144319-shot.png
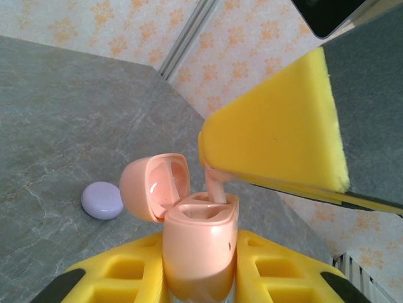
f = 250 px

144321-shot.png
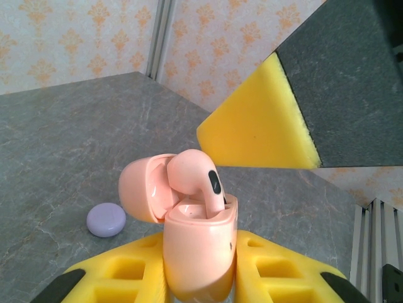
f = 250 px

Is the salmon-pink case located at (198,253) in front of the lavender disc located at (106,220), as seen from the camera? yes
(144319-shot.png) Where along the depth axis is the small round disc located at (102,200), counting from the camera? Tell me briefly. Looks like 285 millimetres.
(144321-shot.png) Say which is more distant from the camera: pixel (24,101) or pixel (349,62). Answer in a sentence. My answer is pixel (24,101).
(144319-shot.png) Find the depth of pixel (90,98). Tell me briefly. 452 millimetres or so.
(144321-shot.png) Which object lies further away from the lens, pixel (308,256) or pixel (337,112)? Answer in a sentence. That's pixel (308,256).
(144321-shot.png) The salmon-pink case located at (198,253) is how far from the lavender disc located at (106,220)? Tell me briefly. Looks like 288 millimetres.
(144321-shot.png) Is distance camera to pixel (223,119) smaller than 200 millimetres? yes
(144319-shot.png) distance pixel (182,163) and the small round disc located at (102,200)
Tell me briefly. approx 218 millimetres
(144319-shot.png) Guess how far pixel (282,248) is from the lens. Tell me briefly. 76 millimetres from the camera.
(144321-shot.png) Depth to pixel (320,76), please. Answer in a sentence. It's roughly 67 millimetres from the lens.
